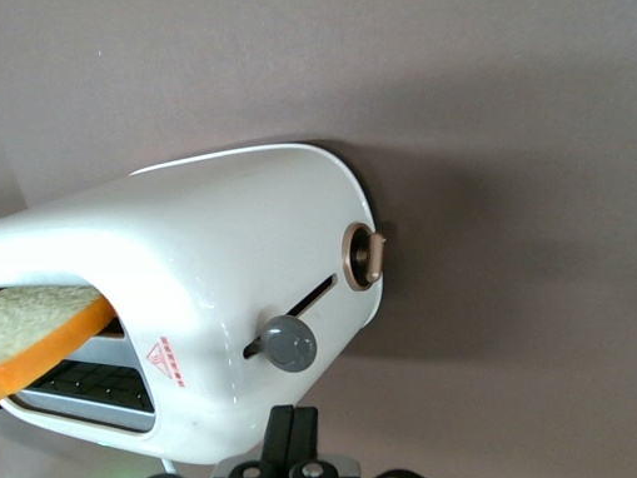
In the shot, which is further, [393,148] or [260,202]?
[393,148]

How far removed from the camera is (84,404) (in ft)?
0.85

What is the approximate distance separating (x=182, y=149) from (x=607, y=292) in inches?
11.91

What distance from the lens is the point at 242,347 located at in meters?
0.19

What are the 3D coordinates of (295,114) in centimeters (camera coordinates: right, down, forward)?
(-1.4, -8.0, 31.6)

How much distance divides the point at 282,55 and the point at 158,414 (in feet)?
0.72

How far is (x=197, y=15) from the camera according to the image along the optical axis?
1.070 feet

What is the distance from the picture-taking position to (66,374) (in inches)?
11.34

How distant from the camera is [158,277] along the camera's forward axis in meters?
0.19

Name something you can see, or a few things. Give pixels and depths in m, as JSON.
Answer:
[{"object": "toaster button", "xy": [288, 343], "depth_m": 0.190}, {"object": "tan round dial", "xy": [363, 258], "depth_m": 0.276}]

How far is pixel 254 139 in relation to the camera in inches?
13.28

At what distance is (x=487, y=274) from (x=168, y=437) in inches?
7.81

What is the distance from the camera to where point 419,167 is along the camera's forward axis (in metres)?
0.29

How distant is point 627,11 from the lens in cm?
21.7

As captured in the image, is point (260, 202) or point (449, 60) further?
point (449, 60)

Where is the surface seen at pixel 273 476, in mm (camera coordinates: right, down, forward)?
(-11, 56, 111)

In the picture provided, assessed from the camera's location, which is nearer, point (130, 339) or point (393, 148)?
point (130, 339)

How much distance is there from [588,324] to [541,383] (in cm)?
5.1
